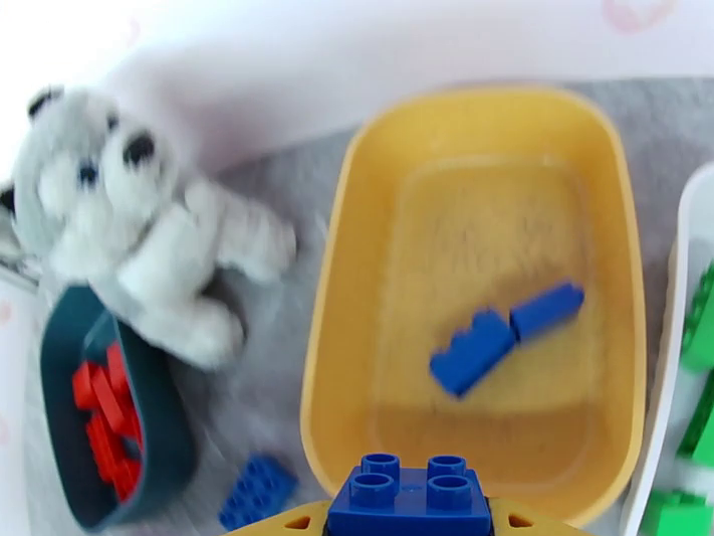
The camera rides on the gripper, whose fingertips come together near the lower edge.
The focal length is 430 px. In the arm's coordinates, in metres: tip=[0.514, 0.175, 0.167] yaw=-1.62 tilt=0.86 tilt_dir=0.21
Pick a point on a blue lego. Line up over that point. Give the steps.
Blue lego: pixel (409, 518)
Going straight down, the gripper lands at: (413, 520)
Gap right in the image ≈ 0.006 m
Gap up in the image ≈ 0.003 m
Image right, in the arm's axes = (cos(yaw), sin(yaw)) = (cos(-1.62), sin(-1.62)) = (-0.049, -0.999)
Image up, in the arm's axes = (-sin(yaw), cos(yaw)) = (0.999, -0.049)
Move = gap right × image right + gap up × image up = 0.006 × (-0.049, -0.999) + 0.003 × (0.999, -0.049) = (0.003, -0.006) m
New position = tip + move = (0.514, 0.175) + (0.003, -0.006) = (0.517, 0.169) m
Length of the move = √(0.003² + (-0.006)²) = 0.007 m
Lined up already (within 0.02 m)? 0.007 < 0.02, so yes
